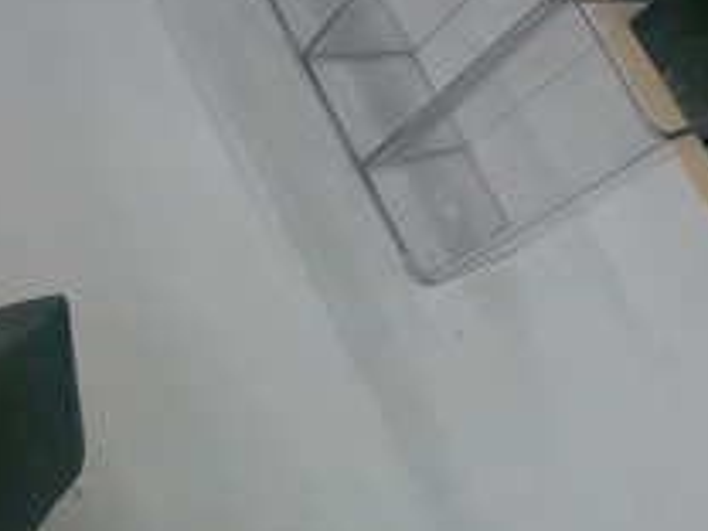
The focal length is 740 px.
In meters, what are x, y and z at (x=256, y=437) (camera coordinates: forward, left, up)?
(0.172, 0.023, -0.040)

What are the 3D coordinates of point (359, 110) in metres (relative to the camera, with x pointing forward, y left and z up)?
(0.225, -0.002, 0.047)

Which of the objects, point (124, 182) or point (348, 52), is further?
point (348, 52)

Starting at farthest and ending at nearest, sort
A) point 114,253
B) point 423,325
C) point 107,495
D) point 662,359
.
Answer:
point 662,359, point 423,325, point 114,253, point 107,495

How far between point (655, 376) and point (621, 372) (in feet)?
0.070

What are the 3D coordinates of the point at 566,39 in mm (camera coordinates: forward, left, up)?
(174, -50, 53)

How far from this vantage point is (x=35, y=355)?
0.080 m

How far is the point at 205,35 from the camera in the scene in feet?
0.723

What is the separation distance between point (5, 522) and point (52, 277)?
0.091m

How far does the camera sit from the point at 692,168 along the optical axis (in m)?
0.432

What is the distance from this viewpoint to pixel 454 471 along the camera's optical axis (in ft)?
0.663

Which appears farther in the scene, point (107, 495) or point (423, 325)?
point (423, 325)

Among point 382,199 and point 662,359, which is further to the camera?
point 662,359

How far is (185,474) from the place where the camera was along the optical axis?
0.158 metres

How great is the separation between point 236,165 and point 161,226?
0.033m

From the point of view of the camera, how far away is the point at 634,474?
24.7 cm

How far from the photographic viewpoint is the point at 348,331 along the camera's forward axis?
0.202 meters

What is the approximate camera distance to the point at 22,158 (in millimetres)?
169

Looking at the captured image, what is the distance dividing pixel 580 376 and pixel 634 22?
0.379 ft

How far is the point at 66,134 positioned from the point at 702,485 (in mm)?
243

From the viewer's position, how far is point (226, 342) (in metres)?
0.179

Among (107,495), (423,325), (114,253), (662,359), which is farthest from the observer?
(662,359)

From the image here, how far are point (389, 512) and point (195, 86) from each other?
0.415 ft
